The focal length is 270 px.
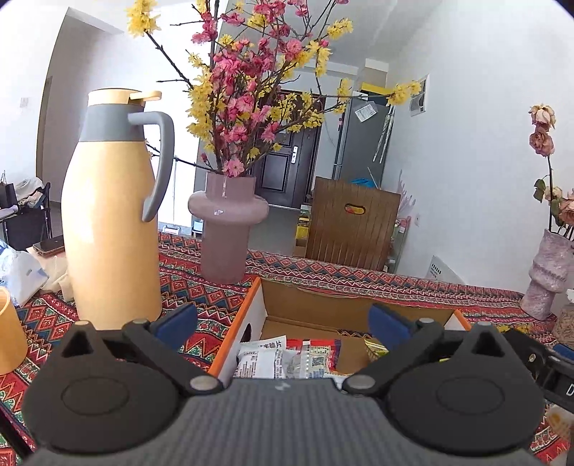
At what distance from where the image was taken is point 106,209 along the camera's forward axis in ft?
0.804

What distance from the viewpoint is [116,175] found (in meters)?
0.245

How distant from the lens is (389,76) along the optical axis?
2.850 meters

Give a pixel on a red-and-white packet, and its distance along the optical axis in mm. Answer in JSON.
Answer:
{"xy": [316, 350], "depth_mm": 306}

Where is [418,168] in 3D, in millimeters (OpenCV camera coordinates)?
(1070, -564, 1893)

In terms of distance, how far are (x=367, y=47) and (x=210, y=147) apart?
3425 mm

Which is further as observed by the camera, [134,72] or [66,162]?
[66,162]

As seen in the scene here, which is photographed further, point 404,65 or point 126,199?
point 404,65

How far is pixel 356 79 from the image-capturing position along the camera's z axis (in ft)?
12.025

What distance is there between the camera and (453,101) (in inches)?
51.10

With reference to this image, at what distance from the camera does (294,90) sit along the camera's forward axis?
158.19 inches

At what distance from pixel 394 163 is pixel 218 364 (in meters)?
2.759

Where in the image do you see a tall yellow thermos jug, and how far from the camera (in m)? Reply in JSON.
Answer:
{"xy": [111, 214], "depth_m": 0.249}

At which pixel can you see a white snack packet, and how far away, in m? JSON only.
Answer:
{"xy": [259, 354], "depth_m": 0.237}

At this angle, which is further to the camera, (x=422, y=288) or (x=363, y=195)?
(x=363, y=195)

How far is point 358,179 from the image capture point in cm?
293.7

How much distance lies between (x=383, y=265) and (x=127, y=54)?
340.6 centimetres

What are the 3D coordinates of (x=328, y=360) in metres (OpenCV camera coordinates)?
(0.054, 0.145, 0.294)

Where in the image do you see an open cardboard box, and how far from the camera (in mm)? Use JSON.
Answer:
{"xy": [248, 315], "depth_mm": 308}

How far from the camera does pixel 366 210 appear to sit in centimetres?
114.3

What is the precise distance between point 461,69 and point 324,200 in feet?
4.262
